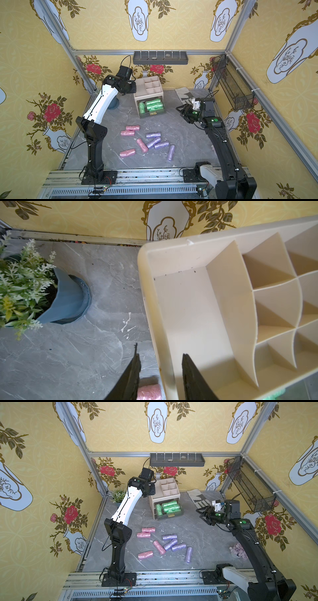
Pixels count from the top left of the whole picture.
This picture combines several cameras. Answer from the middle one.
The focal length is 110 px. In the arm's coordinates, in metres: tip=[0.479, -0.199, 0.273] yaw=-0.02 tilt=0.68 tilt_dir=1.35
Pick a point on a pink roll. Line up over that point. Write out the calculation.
Pink roll: pixel (149, 391)
Going straight down, the gripper lands at: (146, 332)
Gap right in the image ≈ 0.007 m
Gap up in the image ≈ -0.141 m
Image right, in the arm's axes = (cos(yaw), sin(yaw)) = (cos(-0.02), sin(-0.02)) = (1.000, -0.020)
Image up, in the arm's axes = (-sin(yaw), cos(yaw)) = (0.020, 1.000)
Move = gap right × image right + gap up × image up = 0.007 × (1.000, -0.020) + (-0.141) × (0.020, 1.000) = (0.004, -0.141) m
Target = tip + move = (0.479, -0.199) + (0.004, -0.141) = (0.483, -0.340) m
Length of the move = √(0.004² + (-0.141)²) = 0.141 m
Lined up already (within 0.02 m)? 0.141 ≥ 0.02, so no
